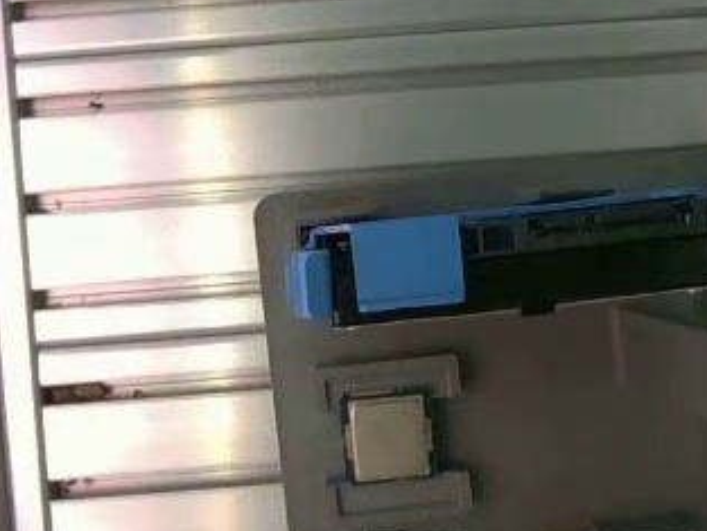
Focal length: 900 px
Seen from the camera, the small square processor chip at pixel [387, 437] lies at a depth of 357 mm.
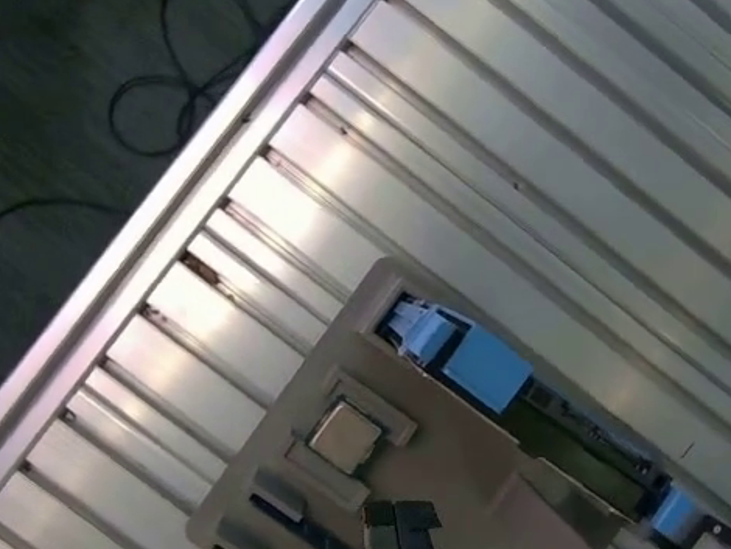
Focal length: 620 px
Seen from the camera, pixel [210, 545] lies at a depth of 338 mm.
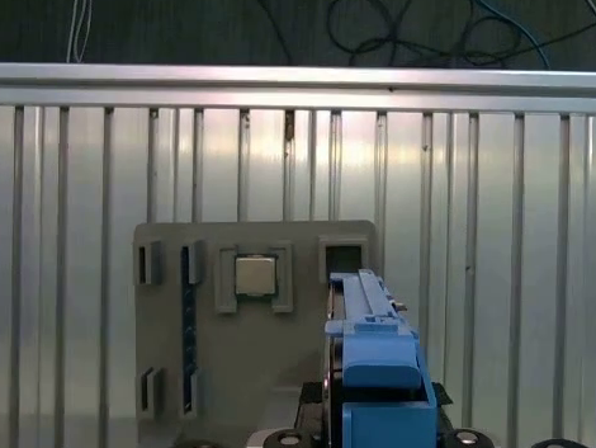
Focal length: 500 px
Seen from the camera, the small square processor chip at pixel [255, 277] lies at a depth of 422 mm.
